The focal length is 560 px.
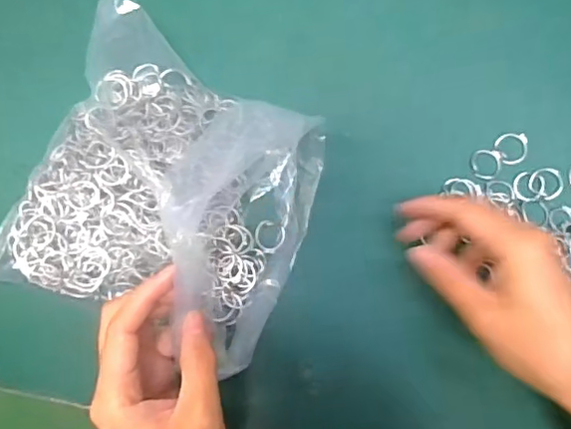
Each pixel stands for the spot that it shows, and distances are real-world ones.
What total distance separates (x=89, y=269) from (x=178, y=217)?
2.65 inches

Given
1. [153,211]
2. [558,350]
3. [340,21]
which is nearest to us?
[558,350]

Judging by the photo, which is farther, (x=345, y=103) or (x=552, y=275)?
(x=345, y=103)

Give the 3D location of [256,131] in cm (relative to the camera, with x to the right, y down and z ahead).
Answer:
(-2.0, -5.7, 38.4)

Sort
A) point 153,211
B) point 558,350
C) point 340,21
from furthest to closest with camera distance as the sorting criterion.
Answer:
point 340,21 > point 153,211 > point 558,350

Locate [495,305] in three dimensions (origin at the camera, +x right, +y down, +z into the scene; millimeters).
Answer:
(106, 46, 285)

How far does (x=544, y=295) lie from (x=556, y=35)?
0.755ft

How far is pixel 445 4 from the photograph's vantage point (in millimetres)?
405

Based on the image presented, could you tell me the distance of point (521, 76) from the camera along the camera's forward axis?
0.40 meters

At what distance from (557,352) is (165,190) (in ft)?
0.81

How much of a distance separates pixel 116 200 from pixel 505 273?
239 millimetres

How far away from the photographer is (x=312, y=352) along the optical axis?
1.267 feet

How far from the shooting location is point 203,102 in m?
0.39

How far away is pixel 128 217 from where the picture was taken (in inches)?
14.62

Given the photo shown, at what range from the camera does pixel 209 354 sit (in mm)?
291

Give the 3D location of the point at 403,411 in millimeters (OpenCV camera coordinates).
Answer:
(79, 132, 382)

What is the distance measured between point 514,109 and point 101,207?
0.961ft

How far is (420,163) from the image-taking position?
0.40 meters

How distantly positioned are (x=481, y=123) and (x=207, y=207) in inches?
7.91

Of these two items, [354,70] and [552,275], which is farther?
[354,70]

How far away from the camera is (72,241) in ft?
1.20

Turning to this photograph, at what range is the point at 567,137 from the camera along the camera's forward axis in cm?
39.6

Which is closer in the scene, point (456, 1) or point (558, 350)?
point (558, 350)
